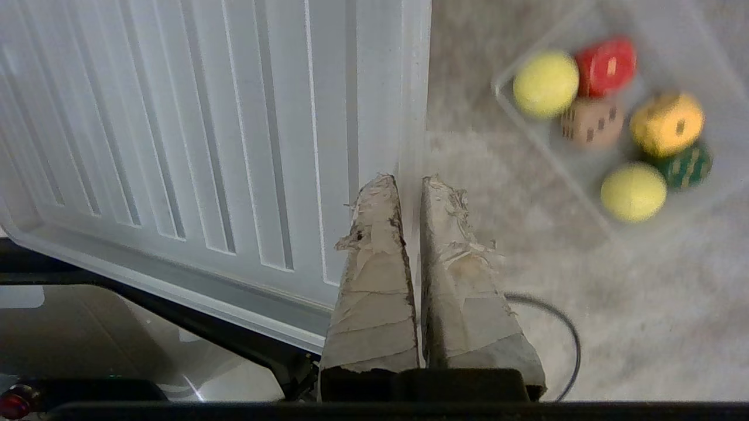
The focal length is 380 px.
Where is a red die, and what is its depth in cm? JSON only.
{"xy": [606, 65], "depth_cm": 37.1}
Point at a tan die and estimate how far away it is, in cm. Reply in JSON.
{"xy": [591, 121], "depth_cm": 39.2}
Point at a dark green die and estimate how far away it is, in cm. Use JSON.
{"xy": [686, 165], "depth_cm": 40.4}
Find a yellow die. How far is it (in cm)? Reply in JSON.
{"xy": [667, 123], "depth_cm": 39.0}
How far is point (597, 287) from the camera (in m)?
0.530
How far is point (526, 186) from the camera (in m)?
0.475
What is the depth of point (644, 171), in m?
0.418
